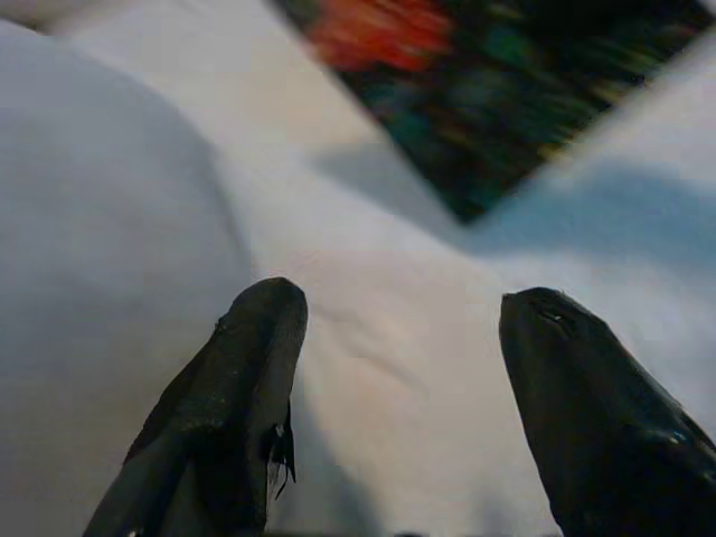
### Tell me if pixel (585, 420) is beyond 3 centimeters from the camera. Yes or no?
yes

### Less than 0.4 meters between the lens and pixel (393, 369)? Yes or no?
yes

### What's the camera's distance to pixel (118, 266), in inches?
6.2 inches

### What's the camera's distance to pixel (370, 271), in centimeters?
31.2 centimeters

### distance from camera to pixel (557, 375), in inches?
3.0 inches

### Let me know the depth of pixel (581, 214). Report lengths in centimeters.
29.5 centimeters

